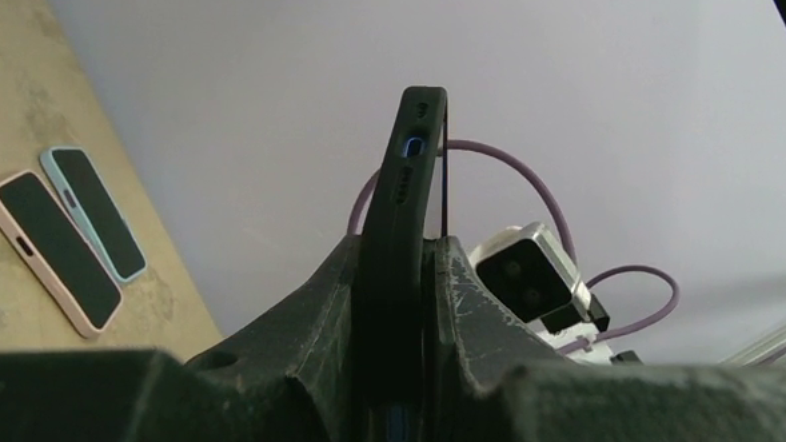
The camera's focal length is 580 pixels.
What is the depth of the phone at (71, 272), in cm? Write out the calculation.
Physical span ≈ 14.8 cm
Opposite edges: (4, 181), (108, 322)
Span in the image = √((108 − 4)² + (322 − 181)²) = 175 px
Distance from the camera = focal length × physical span ÷ span in the image = 580 × 14.8 ÷ 175 = 49.1 cm
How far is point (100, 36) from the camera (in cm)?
77.5
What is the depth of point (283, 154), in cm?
79.6
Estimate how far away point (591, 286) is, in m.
0.836
